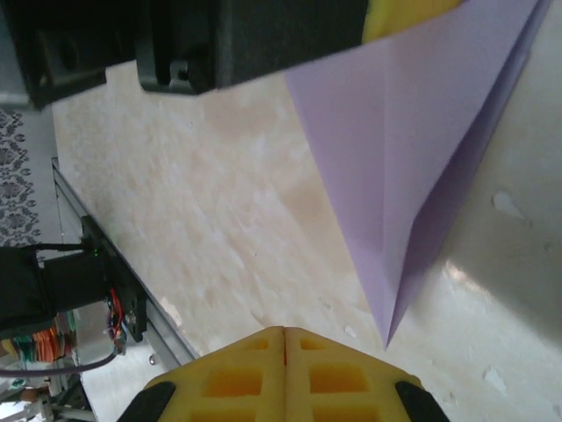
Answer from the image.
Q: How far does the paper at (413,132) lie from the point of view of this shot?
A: 0.111m.
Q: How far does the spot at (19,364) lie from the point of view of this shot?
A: 0.752m.
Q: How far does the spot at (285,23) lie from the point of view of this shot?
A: 0.074m.
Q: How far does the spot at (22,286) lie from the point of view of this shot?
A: 0.334m.
